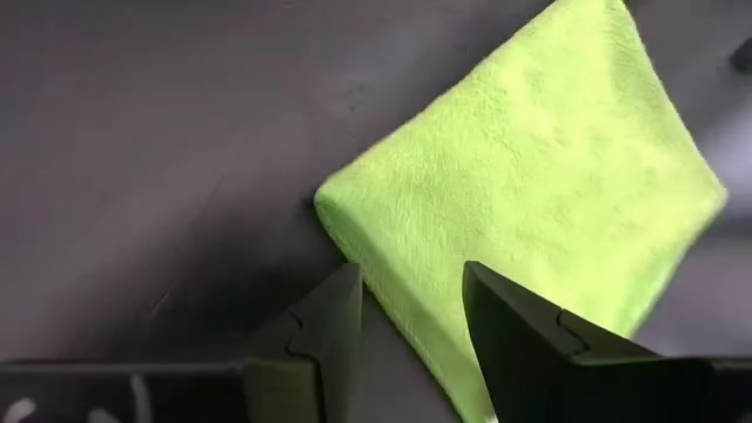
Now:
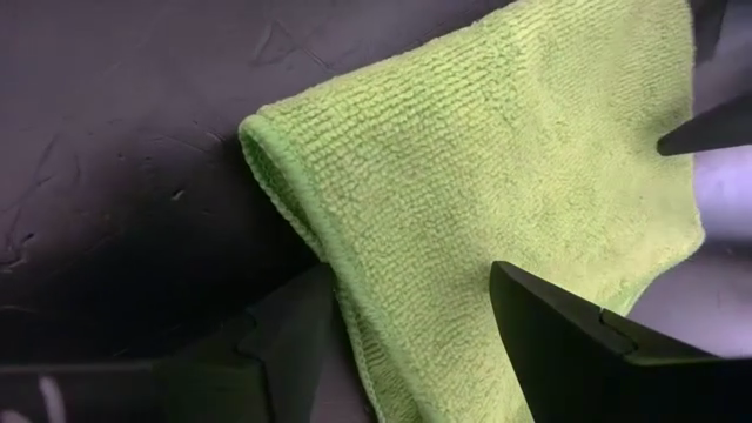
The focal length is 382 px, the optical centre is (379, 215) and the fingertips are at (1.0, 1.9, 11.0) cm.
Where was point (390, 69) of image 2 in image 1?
[411, 131]
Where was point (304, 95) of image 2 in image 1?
[355, 163]
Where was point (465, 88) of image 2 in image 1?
[469, 131]
